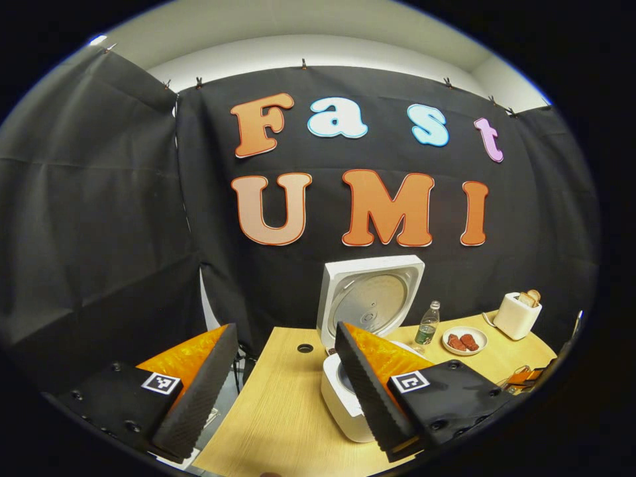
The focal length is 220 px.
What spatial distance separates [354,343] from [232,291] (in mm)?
870

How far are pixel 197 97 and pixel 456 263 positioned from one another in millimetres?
1403

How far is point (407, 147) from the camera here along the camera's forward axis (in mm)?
674

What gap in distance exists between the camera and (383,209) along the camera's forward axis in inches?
27.98

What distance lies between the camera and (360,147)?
2.236ft

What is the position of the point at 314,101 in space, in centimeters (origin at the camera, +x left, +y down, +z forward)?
(-1.4, -59.5, 65.2)

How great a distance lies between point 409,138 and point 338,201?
406 millimetres

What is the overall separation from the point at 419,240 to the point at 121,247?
0.965m

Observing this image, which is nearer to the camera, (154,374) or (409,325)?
(154,374)

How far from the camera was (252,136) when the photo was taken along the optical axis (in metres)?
0.686

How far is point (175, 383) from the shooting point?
0.053 metres

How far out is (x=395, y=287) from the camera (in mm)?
397

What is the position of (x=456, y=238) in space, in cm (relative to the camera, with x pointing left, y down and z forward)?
(-56.8, 0.0, 73.0)

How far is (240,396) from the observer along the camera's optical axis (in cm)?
38.8

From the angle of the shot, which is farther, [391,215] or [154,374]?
[391,215]

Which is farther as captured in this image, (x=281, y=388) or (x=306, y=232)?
(x=306, y=232)

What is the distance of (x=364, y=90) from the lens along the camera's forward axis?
25.10 inches
